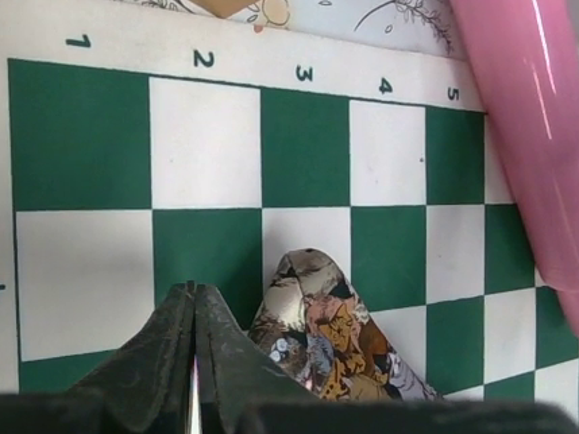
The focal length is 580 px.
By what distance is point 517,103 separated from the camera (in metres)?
0.226

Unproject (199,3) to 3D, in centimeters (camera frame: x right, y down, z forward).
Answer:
(-2.6, -6.1, 16.4)

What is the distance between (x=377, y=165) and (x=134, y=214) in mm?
94

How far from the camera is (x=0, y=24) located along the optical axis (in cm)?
13.1

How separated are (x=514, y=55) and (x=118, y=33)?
0.140m

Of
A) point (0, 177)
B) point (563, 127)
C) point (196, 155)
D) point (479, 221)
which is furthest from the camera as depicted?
point (479, 221)

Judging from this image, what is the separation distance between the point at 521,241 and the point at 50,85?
0.208m

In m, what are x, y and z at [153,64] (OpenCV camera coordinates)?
(-0.038, -0.042, 0.156)

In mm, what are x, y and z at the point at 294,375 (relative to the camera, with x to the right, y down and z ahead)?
(1, 43, 158)

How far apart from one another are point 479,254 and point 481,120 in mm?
54

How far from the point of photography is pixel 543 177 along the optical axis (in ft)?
0.779

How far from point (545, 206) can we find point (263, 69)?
0.132 metres

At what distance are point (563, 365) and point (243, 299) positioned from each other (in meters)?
0.186

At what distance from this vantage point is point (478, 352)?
0.249m

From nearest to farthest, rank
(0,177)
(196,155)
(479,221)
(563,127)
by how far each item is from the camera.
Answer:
1. (0,177)
2. (196,155)
3. (563,127)
4. (479,221)

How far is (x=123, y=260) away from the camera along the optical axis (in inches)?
5.96

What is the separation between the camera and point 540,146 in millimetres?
232

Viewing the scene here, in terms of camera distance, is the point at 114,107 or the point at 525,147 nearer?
the point at 114,107

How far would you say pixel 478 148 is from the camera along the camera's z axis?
0.807 ft

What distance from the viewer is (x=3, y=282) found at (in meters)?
0.132

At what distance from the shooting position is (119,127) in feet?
0.493

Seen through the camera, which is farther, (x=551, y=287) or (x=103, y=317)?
(x=551, y=287)

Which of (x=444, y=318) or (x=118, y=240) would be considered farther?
(x=444, y=318)
